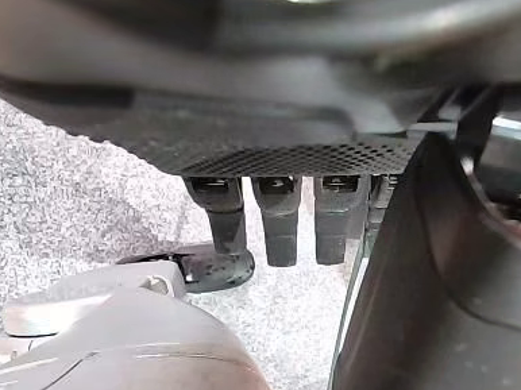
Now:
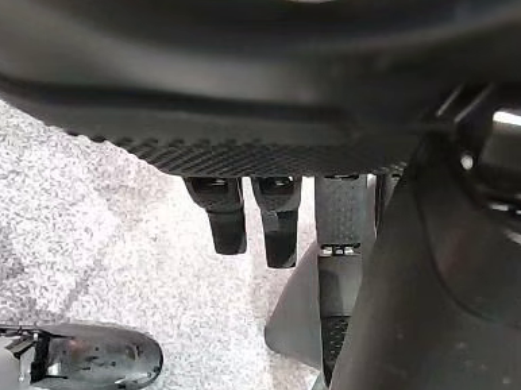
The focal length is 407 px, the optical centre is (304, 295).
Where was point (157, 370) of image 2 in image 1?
[253, 267]
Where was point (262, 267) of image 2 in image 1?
hidden
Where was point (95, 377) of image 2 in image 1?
[214, 278]
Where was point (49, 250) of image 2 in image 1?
[152, 196]
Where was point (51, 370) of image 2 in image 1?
[188, 278]
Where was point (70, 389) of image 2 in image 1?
[201, 289]
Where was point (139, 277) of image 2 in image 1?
hidden
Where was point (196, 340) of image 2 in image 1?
hidden
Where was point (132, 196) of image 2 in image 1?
hidden
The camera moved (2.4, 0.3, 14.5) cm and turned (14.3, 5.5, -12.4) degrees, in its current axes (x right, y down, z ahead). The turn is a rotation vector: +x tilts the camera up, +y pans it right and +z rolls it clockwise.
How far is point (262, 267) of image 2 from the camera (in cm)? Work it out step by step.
In image 1: hidden, so can't triangulate
Depth ≈ 53.4 cm
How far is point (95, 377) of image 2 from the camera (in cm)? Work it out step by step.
In image 1: (214, 278)
Lens distortion: small
Without the rotation = (214, 278) rotated by (-14.3, -5.5, 12.4) degrees = (165, 357)
Disparity in x = 165 − 95 = 70 px
Pixels from centre = 165 − 304 = -139 px
Depth = (focal length × move right − pixels from centre × move ahead) / disparity = (407 × 2.4 − (-139) × 14.5) / 70 = (976.8 − (-2015.5)) / 70 = 2992.3 / 70 = 42.7 cm
